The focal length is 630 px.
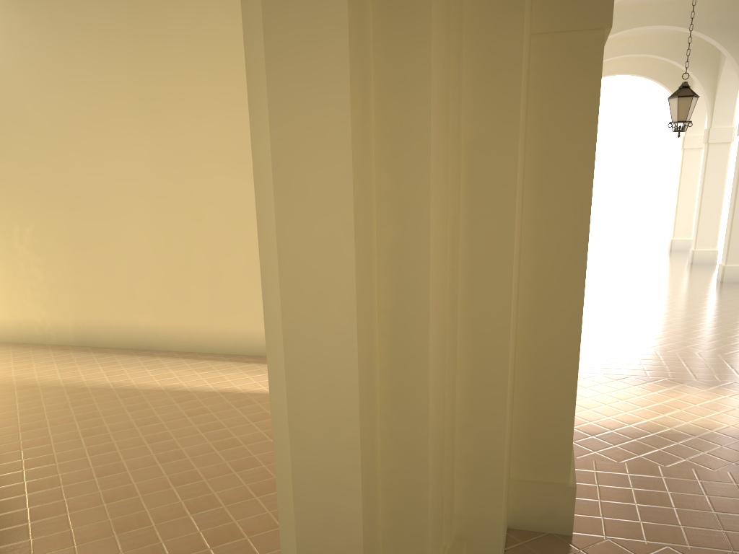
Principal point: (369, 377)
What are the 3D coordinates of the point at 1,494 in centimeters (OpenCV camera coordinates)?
(-340, 108, 585)

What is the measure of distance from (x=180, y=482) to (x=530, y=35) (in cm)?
467

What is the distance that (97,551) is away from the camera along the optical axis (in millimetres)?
4893

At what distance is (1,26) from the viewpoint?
9.90 m

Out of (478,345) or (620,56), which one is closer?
(478,345)

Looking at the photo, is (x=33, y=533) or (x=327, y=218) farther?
(x=33, y=533)

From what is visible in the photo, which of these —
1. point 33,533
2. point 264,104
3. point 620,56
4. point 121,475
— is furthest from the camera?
point 620,56

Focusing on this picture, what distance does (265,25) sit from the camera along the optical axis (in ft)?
8.10

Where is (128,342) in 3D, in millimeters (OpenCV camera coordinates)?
(-4198, -618, 10990)

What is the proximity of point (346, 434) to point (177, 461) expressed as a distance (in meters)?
4.06

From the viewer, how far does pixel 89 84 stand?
9787 mm

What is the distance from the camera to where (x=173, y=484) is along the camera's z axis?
5967mm

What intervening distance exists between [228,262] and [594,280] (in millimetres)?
10892

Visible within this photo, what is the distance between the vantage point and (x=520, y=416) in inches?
190

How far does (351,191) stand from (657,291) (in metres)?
14.7

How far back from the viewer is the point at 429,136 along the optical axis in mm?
2758

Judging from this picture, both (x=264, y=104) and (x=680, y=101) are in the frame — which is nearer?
(x=264, y=104)

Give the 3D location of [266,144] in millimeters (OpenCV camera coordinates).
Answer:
(-482, -1092, 2959)

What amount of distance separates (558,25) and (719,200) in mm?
18172

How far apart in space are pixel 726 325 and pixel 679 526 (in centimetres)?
810

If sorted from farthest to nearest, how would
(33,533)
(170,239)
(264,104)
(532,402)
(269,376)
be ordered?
(170,239), (33,533), (532,402), (269,376), (264,104)

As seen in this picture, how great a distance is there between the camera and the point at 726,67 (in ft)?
58.3

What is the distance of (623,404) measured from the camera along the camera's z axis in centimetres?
778
